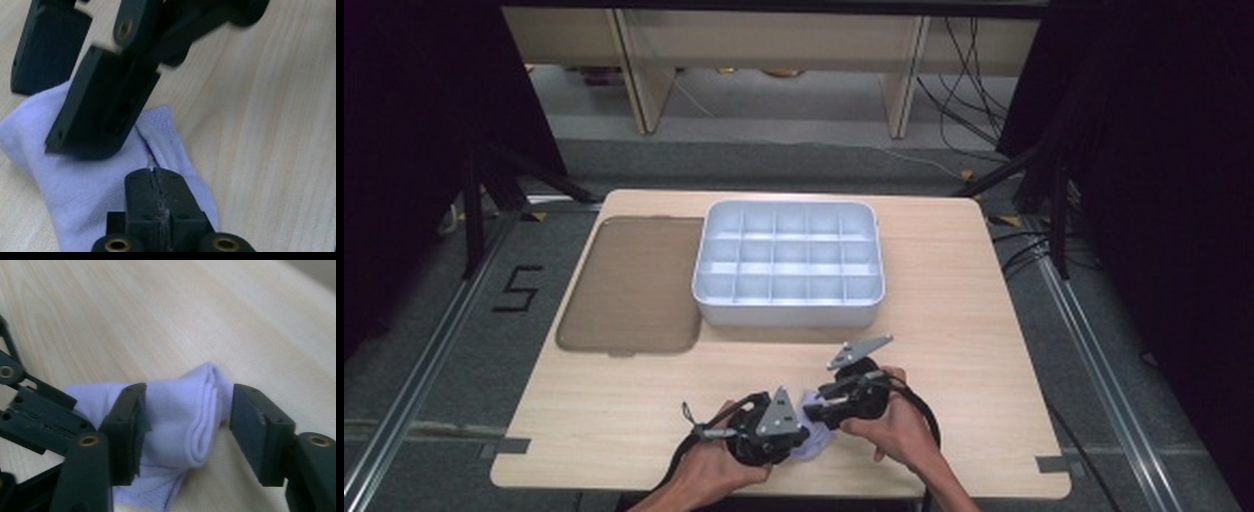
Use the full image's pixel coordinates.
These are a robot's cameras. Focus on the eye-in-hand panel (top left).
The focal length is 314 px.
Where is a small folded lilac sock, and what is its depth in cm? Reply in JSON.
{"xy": [88, 179], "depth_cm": 11.5}
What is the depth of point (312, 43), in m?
0.173
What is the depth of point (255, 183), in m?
0.137
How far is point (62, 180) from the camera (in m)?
0.117
